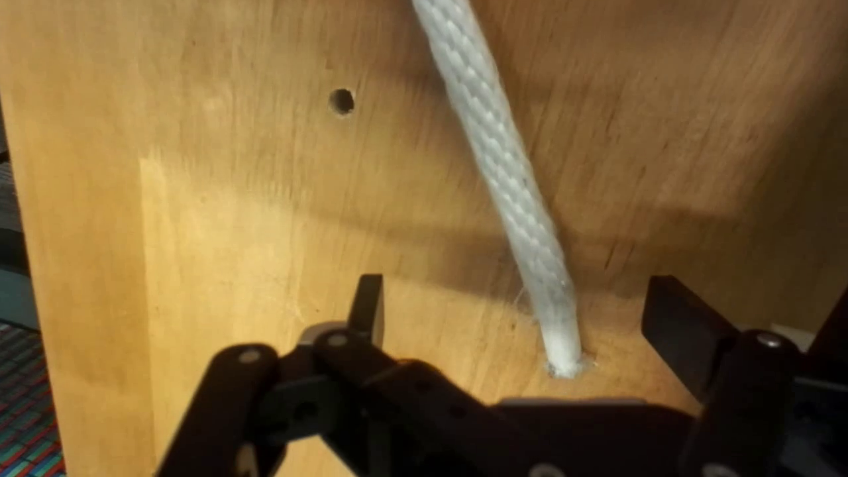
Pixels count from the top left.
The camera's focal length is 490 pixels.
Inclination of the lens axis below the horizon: 63 degrees
